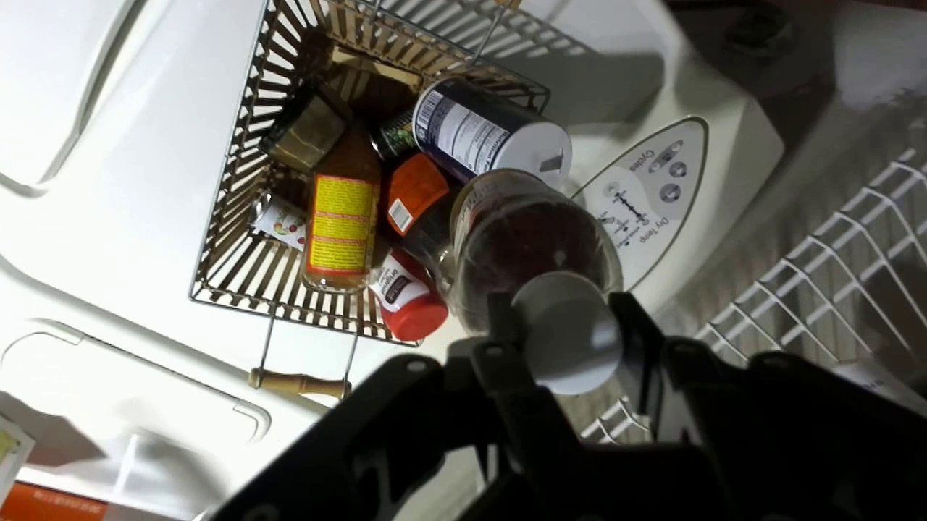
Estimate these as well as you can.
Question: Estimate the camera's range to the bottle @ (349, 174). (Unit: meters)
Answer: 0.520 meters

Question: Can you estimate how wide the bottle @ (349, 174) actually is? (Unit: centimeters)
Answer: 6.2 centimeters

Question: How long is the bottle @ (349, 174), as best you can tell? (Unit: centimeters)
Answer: 16.6 centimeters

